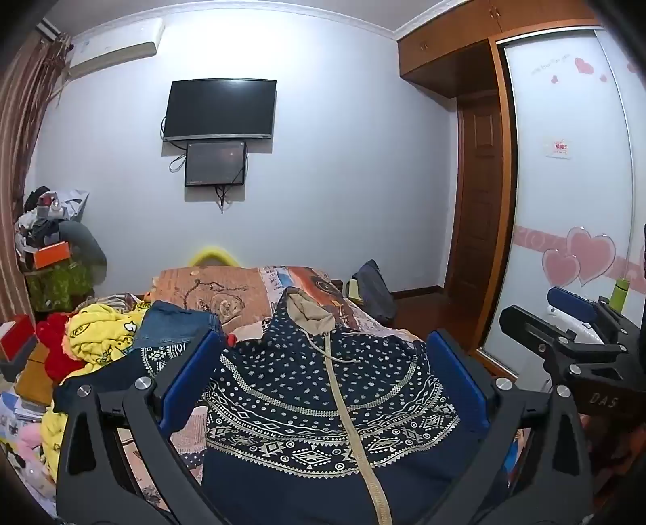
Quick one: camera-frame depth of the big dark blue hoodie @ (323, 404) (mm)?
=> 381 millimeters
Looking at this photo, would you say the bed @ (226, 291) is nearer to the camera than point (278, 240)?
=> yep
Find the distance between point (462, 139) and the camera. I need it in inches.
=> 73.5 inches
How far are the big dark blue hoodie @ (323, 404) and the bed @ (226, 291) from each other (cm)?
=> 59.5 centimeters
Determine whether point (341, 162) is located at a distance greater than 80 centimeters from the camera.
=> yep
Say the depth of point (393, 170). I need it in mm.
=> 1859 millimeters
